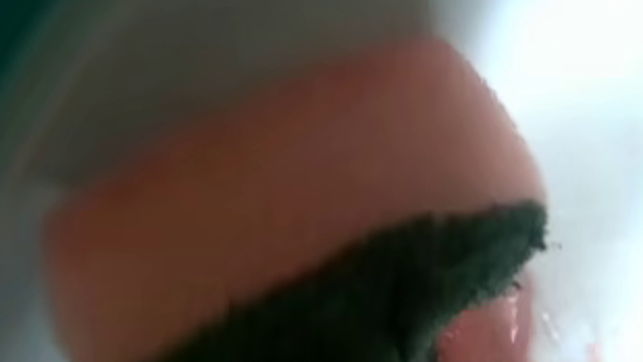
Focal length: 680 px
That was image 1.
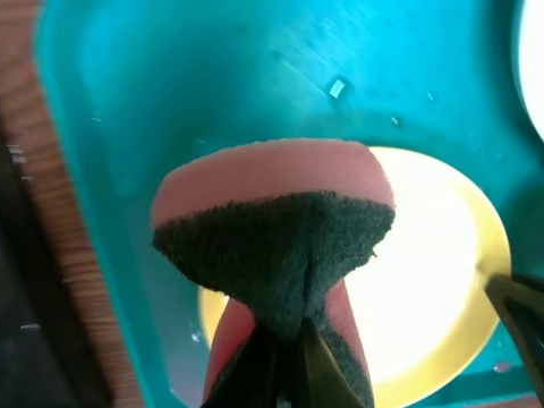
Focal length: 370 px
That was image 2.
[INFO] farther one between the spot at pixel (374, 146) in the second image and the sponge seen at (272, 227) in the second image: spot at pixel (374, 146) in the second image
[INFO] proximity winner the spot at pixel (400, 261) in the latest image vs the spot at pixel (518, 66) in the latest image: spot at pixel (518, 66) in the latest image
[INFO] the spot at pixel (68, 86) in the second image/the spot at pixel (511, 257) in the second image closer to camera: spot at pixel (68, 86) in the second image
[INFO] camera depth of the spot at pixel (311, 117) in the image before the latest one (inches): 3.3
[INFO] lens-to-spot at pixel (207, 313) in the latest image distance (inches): 9.2
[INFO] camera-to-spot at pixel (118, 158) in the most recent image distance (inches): 8.1
